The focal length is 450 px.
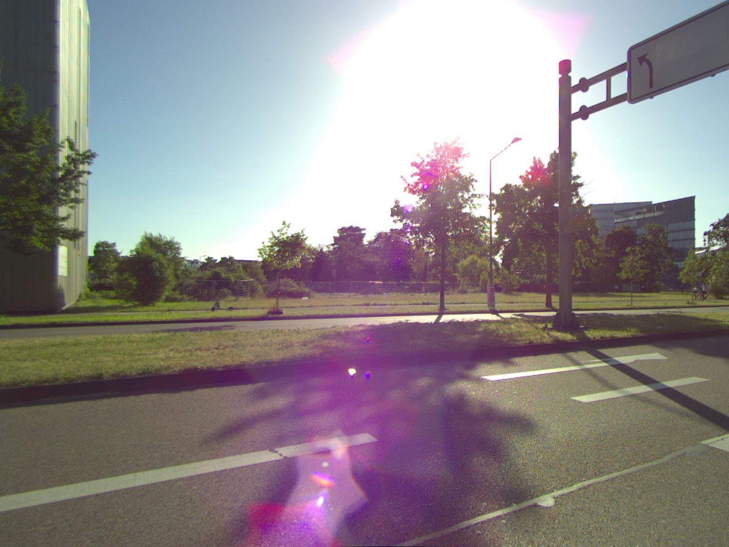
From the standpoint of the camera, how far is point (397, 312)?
2409cm

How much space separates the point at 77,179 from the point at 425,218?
699 inches

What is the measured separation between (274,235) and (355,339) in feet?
46.4

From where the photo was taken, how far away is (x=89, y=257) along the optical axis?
4846 centimetres

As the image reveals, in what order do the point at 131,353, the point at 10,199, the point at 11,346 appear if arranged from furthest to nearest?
1. the point at 10,199
2. the point at 11,346
3. the point at 131,353

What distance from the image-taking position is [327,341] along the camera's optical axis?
866 centimetres

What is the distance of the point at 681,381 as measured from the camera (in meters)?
6.38

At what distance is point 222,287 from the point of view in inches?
1812

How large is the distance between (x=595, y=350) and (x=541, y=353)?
134cm

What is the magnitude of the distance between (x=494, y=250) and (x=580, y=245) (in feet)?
24.1

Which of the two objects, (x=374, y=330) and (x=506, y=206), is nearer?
(x=374, y=330)

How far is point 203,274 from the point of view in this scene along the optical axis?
49.7m

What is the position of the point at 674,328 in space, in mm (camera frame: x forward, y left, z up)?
(11839, -8540, -1457)

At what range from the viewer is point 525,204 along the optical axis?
31087mm

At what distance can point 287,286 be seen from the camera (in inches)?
2084

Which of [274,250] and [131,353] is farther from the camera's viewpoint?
[274,250]

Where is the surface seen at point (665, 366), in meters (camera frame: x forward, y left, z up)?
(7.40, -5.19, -1.54)

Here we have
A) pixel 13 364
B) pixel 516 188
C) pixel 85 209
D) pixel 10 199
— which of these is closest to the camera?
pixel 13 364

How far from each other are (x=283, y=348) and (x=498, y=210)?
26.2 metres

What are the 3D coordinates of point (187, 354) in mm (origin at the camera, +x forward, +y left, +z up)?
(7288, 2782, -1230)

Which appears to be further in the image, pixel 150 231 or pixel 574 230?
pixel 150 231

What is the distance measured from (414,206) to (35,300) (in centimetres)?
2072

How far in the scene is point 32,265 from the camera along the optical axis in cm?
2396
